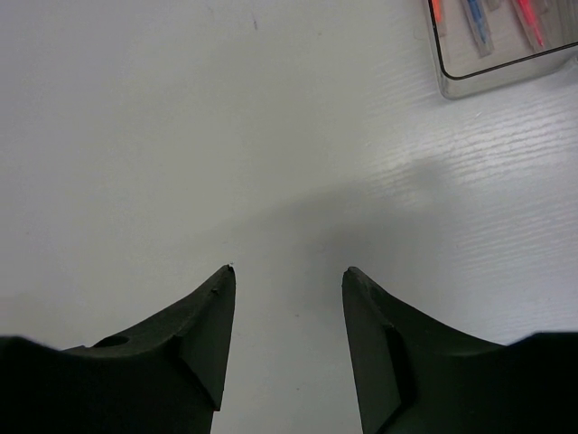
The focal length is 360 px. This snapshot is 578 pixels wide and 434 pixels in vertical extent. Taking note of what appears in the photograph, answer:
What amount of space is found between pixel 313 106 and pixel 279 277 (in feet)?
0.47

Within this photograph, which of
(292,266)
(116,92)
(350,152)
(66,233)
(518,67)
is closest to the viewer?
(518,67)

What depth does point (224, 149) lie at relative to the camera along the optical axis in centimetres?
31.2

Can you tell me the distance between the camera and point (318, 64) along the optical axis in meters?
0.28

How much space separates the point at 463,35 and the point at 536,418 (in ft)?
0.86

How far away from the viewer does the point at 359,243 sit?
28.0cm

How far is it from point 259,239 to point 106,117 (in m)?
0.20

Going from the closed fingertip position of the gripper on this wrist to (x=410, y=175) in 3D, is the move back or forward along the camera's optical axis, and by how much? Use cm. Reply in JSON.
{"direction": "forward", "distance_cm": 11.3}

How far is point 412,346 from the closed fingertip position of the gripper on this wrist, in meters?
0.09

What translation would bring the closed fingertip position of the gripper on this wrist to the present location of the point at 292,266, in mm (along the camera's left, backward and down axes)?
(0, -154, 17)

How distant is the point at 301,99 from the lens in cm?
28.4

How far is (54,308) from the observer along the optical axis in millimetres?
411

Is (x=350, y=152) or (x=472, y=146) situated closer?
(x=472, y=146)

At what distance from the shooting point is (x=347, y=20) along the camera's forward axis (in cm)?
26.5

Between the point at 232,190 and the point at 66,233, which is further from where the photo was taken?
the point at 66,233

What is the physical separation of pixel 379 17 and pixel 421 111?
7.6 centimetres

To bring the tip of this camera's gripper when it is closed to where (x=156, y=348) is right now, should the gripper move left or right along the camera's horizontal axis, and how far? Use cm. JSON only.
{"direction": "left", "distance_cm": 2.4}

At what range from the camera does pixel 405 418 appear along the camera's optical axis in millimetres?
71

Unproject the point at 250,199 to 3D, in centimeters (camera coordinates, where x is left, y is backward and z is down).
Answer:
(3.9, -30.9, -1.9)

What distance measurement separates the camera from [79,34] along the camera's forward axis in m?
0.35

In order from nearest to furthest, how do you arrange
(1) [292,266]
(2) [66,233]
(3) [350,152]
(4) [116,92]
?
(3) [350,152] → (1) [292,266] → (4) [116,92] → (2) [66,233]

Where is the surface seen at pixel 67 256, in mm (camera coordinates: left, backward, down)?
(256, -394, 39)

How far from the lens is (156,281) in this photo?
0.35m

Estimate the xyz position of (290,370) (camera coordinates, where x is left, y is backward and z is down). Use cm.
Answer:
(0.5, -31.4, 13.2)

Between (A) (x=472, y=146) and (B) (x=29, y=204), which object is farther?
(B) (x=29, y=204)

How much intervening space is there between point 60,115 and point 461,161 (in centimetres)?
39.4

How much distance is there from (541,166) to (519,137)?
24 mm
